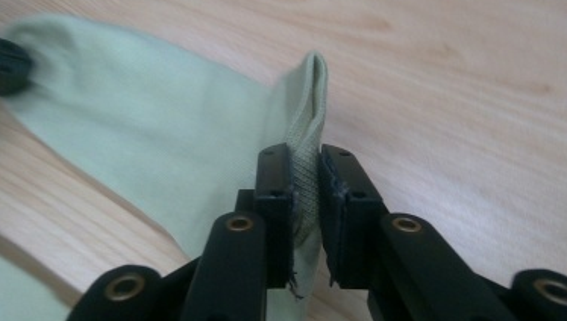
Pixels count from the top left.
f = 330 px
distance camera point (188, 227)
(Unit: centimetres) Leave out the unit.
12
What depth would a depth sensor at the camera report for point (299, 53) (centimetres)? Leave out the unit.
17
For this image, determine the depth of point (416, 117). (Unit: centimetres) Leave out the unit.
16
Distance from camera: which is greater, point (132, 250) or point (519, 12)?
point (519, 12)
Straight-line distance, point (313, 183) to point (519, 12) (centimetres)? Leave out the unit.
17
